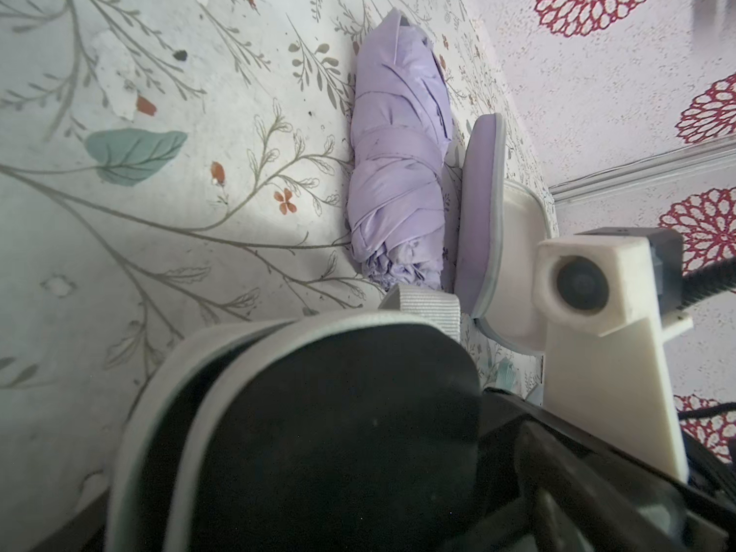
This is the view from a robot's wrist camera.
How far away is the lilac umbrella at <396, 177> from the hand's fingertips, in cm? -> 11.0 centimetres
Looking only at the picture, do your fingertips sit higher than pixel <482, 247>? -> no
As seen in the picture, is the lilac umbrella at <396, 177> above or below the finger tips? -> above
